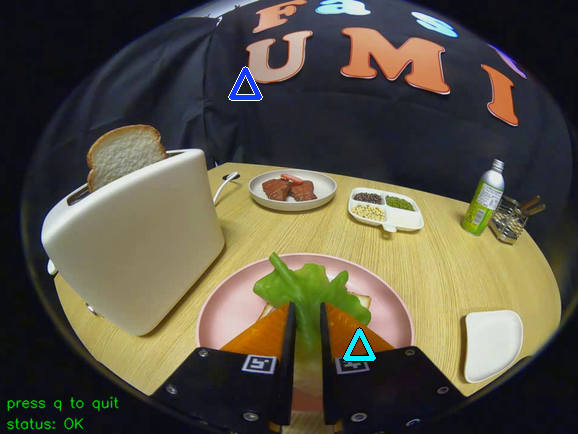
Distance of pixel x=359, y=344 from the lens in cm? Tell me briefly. Its depth is about 7.7 cm.
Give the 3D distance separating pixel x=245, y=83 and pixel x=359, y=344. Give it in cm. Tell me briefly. The distance is about 102.6 cm.
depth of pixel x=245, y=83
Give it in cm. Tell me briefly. Maybe 69.1 cm.
